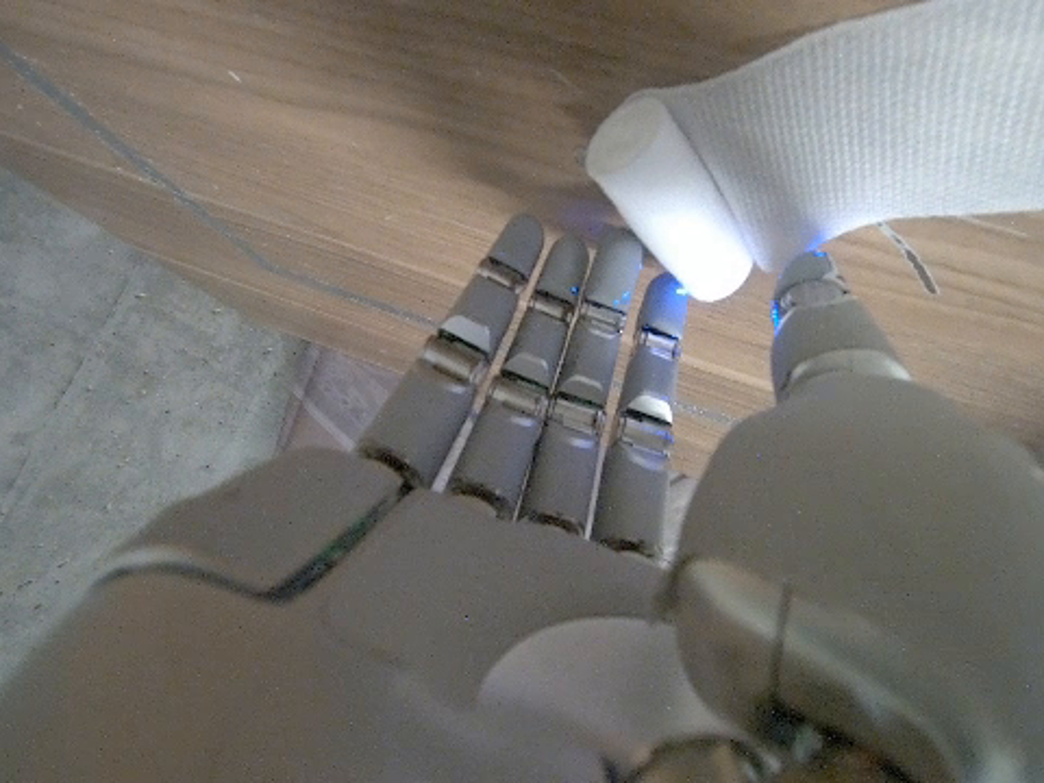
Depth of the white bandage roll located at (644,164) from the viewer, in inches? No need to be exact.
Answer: Roughly 5 inches.
